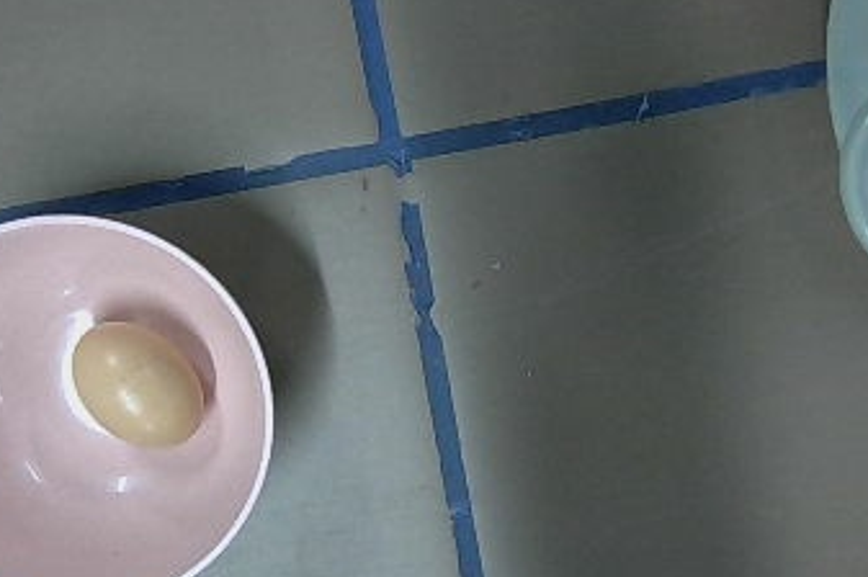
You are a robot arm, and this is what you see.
Q: Is the egg too wide to grasp if the fingers open to 4 in?
A: No
Q: To be horizontally centred in the wrist-camera photo, does the egg need to move right or left?
A: Right
